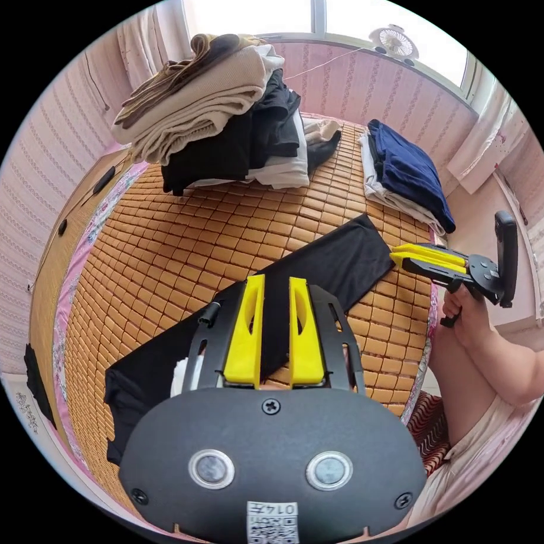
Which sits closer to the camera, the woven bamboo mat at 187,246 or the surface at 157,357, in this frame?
The surface at 157,357
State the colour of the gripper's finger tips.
Bright yellow
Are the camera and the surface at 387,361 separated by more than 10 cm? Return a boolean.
True
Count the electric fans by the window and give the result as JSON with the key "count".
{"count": 1}
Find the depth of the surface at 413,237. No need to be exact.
29 cm
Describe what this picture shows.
A fisheye view from a gripper shows a dark garment laid out on a tiled bamboo-like mat, with piles of folded clothes behind it and a person's hand holding another gripper at the right.
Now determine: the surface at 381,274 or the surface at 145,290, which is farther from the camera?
The surface at 145,290
